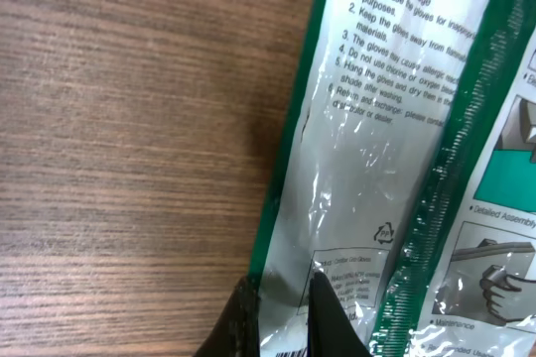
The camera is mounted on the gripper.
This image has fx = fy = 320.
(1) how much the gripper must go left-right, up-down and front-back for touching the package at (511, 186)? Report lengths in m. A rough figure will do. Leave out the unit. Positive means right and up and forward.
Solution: 0.08, 0.02, 0.03
